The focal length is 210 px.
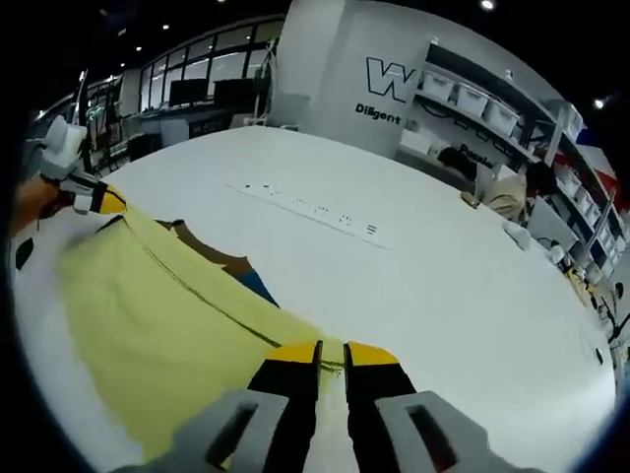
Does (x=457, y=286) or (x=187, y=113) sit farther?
(x=187, y=113)

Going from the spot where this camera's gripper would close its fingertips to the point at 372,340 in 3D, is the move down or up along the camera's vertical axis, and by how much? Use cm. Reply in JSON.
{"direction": "down", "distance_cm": 3.0}

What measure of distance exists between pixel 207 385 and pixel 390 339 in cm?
16.3

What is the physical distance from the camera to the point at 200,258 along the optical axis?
19.1cm

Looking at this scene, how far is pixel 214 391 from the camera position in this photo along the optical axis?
4.10 inches

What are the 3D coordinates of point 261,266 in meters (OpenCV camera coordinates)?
(-0.071, 0.021, 0.215)

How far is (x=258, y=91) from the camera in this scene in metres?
1.788

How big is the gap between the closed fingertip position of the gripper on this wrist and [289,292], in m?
0.086

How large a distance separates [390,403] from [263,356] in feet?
0.367

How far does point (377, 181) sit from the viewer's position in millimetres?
496

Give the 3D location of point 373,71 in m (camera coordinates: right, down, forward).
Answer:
(0.512, -1.955, 1.655)

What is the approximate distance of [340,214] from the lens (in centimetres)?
33.1

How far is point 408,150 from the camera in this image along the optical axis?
1.534 metres

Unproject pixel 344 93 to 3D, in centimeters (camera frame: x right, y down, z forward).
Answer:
(19.0, -177.4, 191.2)

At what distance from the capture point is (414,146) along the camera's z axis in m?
1.514

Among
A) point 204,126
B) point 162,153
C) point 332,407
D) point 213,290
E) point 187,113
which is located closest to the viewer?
point 332,407

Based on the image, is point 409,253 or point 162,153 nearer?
point 409,253

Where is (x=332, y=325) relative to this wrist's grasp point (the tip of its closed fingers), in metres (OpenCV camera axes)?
(-0.007, 0.016, 0.052)

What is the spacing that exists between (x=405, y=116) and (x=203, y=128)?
1.916m

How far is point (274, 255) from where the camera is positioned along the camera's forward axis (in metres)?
0.231

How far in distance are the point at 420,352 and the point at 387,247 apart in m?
0.156

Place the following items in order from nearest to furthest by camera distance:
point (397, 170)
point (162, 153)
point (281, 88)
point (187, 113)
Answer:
point (162, 153)
point (397, 170)
point (187, 113)
point (281, 88)

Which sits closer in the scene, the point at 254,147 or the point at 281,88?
the point at 254,147

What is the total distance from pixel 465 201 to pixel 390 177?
1.030 ft

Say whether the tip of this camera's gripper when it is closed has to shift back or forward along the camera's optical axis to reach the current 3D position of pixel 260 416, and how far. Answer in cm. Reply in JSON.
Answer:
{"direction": "back", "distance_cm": 8.2}

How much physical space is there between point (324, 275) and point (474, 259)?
0.301 m

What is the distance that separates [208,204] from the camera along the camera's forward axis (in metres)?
0.281
